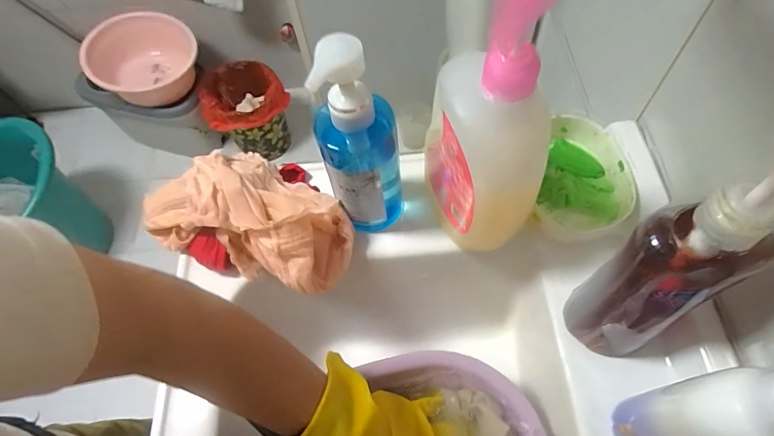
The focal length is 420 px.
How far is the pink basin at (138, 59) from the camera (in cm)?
143.5
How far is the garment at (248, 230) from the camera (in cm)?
40.5
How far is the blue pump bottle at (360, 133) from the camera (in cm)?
36.4
